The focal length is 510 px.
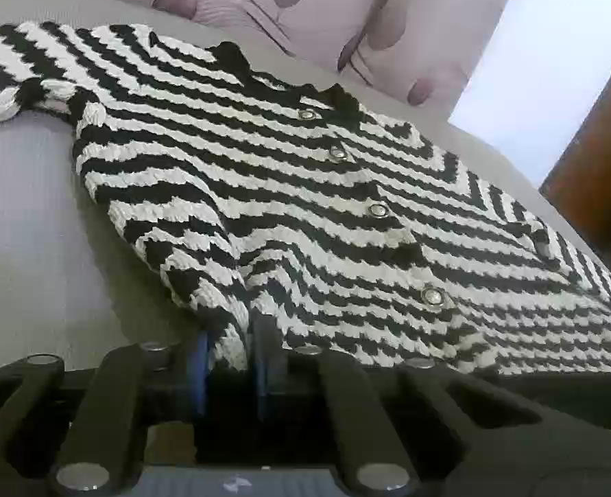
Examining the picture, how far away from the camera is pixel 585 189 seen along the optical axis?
131.7 centimetres

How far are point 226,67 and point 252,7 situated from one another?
0.678 ft

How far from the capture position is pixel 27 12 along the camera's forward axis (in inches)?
17.33

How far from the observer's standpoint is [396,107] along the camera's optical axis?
854 millimetres

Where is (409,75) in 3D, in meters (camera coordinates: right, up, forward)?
(0.191, 0.302, 0.860)

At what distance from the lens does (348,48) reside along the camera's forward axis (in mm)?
789

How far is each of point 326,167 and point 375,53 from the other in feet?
1.379

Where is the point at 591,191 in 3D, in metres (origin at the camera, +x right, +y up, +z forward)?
(0.851, 0.148, 1.335)

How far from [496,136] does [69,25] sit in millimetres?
913

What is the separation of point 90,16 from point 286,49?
0.338 m

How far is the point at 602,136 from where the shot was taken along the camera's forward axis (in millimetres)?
1178

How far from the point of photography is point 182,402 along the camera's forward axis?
9.5cm

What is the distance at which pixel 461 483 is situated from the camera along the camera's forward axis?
2.43 inches

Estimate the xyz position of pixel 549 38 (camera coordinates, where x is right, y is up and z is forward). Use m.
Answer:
(0.527, 0.420, 0.920)

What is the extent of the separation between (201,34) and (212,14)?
0.065 meters

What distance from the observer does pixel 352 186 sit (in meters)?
0.463

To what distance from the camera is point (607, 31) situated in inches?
37.51

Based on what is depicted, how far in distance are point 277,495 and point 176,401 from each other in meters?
0.040
